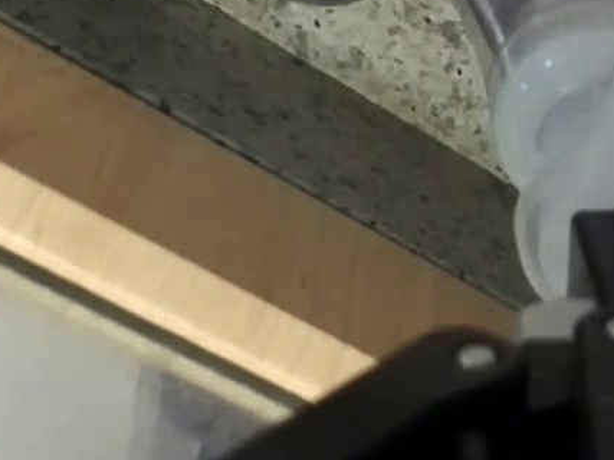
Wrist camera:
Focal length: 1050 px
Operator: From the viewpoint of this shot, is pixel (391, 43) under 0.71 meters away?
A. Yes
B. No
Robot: A.
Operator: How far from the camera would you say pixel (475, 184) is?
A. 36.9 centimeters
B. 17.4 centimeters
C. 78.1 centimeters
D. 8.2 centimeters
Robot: A.
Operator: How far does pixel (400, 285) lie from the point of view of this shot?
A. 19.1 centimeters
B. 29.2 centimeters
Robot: B.
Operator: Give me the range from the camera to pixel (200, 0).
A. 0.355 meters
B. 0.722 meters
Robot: A.
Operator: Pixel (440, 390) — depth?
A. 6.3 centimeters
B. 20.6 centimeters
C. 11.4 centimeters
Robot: C.
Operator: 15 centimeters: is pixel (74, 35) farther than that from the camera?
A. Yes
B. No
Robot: A.
